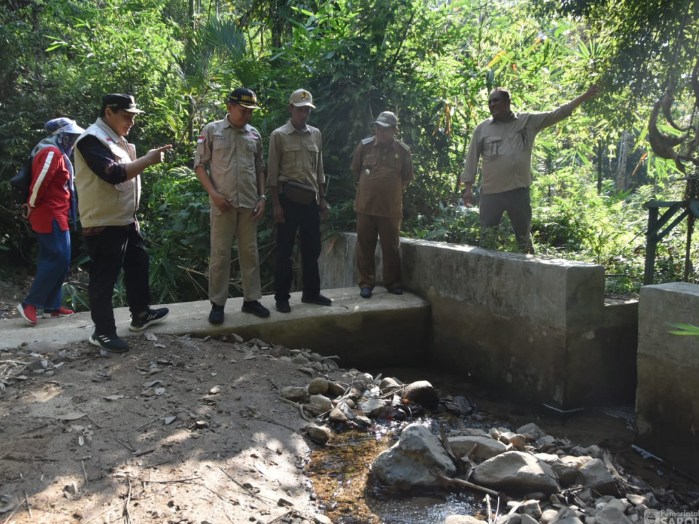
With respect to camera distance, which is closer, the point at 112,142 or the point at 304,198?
the point at 112,142

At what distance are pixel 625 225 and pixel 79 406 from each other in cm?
632

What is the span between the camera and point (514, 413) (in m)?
4.53

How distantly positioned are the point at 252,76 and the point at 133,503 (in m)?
6.05

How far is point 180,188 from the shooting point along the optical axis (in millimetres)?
7566

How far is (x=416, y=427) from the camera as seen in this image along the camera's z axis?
3.37 meters

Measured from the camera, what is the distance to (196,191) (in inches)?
289

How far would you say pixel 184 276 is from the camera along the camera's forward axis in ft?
23.5

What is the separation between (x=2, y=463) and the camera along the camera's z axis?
106 inches

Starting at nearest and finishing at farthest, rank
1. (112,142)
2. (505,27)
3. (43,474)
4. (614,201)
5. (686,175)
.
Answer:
(43,474) < (112,142) < (686,175) < (505,27) < (614,201)

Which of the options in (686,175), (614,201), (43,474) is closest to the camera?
(43,474)

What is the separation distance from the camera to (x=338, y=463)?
3.32 m

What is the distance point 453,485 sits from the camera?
3162mm

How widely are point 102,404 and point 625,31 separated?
190 inches

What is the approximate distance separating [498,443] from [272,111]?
17.1 feet

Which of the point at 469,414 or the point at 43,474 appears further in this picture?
the point at 469,414

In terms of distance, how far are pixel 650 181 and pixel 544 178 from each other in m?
14.0

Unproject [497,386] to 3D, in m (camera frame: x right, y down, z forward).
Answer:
(1.22, 1.04, 4.92)

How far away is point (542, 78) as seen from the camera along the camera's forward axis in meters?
7.16

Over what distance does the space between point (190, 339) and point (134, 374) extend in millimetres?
717

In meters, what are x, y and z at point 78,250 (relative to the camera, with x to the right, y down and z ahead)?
(-4.23, -0.18, 9.04)

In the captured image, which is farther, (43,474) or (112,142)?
(112,142)

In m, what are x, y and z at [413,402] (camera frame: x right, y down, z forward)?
(0.46, 1.03, 4.30)
